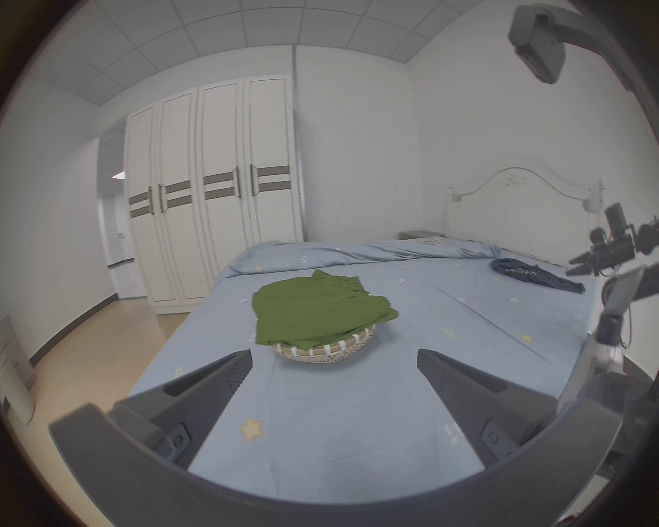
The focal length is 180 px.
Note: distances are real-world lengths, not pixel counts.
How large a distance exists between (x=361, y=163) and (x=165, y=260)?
2.190 m

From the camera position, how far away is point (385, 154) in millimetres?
1874

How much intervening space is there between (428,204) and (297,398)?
93.93 inches

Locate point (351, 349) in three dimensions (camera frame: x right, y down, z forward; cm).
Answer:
(4.0, 15.2, 29.7)

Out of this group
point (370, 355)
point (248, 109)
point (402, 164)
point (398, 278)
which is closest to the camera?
point (370, 355)

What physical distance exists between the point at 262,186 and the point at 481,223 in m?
1.890

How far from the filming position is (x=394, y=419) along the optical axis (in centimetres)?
20.0

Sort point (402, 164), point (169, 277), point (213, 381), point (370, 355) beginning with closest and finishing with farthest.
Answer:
point (213, 381) < point (370, 355) < point (169, 277) < point (402, 164)

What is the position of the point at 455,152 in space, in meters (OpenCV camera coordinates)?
(1.284, -1.129, 1.392)

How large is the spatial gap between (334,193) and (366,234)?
605 mm

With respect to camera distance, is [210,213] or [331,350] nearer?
[331,350]

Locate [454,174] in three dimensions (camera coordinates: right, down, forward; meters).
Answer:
(1.293, -0.918, 1.482)

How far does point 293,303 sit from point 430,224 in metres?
2.245

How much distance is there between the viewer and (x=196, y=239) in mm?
1224

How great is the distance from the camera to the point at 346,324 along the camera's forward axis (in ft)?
0.958

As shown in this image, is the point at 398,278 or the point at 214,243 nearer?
the point at 398,278

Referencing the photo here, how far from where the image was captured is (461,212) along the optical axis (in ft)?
4.862

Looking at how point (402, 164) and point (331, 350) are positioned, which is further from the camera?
point (402, 164)

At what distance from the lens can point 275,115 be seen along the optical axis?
3.633 feet

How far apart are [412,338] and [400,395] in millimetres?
154

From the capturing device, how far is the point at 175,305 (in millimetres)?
1302

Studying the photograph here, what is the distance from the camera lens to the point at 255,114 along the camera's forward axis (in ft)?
3.512

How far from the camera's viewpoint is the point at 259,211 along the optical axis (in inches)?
50.85
